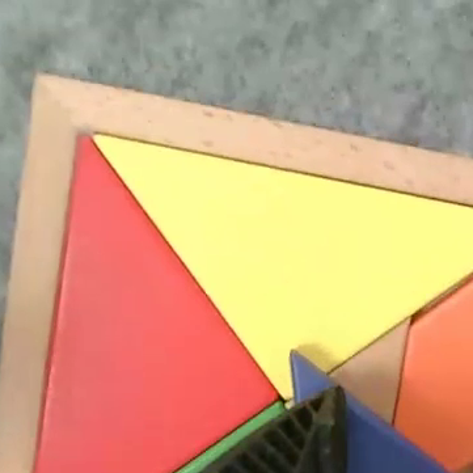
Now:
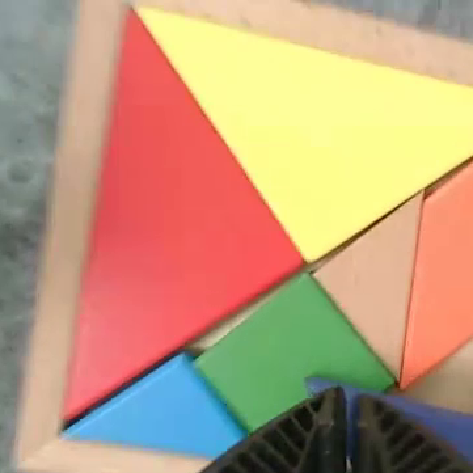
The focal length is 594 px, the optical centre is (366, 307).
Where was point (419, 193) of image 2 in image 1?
[406, 319]
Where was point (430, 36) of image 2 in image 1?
[413, 144]
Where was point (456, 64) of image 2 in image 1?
[442, 175]
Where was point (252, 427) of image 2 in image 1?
out of view
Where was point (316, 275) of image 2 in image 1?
hidden
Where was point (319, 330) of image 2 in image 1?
hidden
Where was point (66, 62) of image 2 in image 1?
[17, 185]
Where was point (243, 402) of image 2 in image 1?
out of view
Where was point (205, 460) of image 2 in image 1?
out of view
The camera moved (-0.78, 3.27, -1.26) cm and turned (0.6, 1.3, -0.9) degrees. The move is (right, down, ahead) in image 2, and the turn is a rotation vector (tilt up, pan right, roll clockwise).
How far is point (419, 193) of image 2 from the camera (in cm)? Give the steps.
Same point in image 1: (406, 319)
Lens distortion: small
Without the rotation = (406, 319) rotated by (-0.6, -1.3, 0.9) degrees = (392, 326)
Disparity in y = 326 - 193 = 133 px
Pixels from centre = 326 - 307 = 19 px
Depth = (focal length * move down - pixels from centre * move ahead) / disparity = (594 * 3.27 - 19 * (-1.26)) / 133 = (1942.38 - (-23.94)) / 133 = 1966.32 / 133 = 14.8 cm
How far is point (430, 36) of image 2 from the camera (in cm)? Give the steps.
Same point in image 1: (413, 144)
Lens distortion: small
Without the rotation = (413, 144) rotated by (-0.6, -1.3, 0.9) degrees = (402, 152)
Disparity in y = 152 - 36 = 116 px
Pixels from centre = 152 - 307 = -155 px
Depth = (focal length * move down - pixels from centre * move ahead) / disparity = (594 * 3.27 - (-155) * (-1.26)) / 116 = (1942.38 - 195.3) / 116 = 1747.08 / 116 = 15.1 cm
